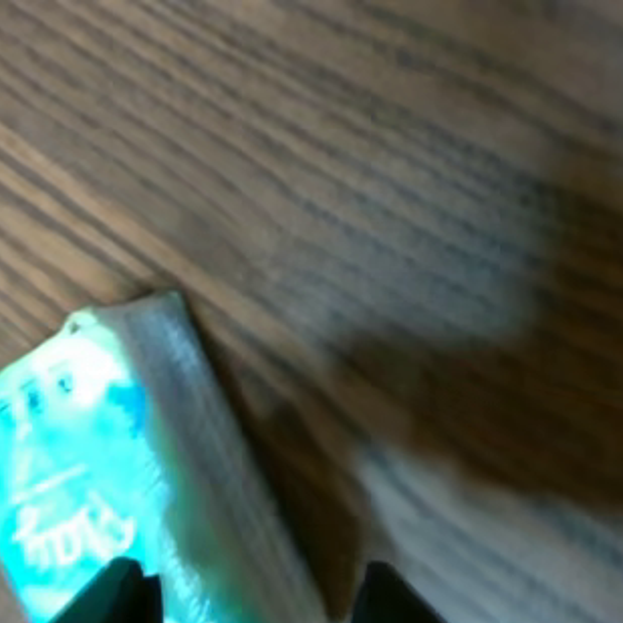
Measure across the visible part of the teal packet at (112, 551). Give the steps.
Physical size ≈ 4.9 cm
Endpoints: (19, 595), (262, 482)
Size in pixels = sqrt((262 - 19)^2 + (595 - 482)^2) = 268 px
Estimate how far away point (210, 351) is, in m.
0.126
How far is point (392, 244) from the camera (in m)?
0.106
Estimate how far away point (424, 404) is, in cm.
10.9
